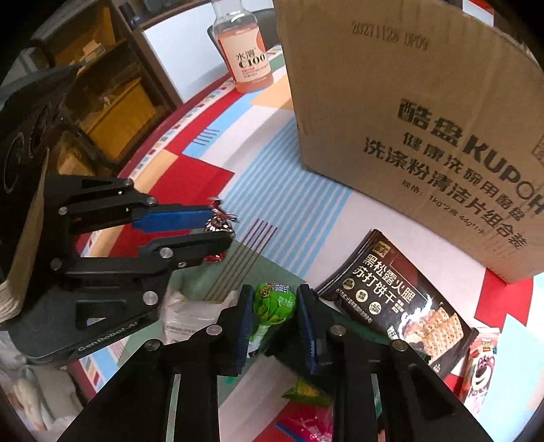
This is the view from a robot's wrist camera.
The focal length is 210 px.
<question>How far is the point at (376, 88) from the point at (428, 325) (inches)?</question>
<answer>Around 5.5 in</answer>
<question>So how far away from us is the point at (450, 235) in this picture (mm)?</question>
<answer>Around 117 mm</answer>
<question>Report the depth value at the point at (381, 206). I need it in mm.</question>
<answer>Around 152 mm</answer>
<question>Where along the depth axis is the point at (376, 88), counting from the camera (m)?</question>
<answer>Around 0.073 m</answer>
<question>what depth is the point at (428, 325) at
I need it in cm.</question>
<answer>Around 9.8 cm</answer>
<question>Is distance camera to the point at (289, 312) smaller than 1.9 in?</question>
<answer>No</answer>
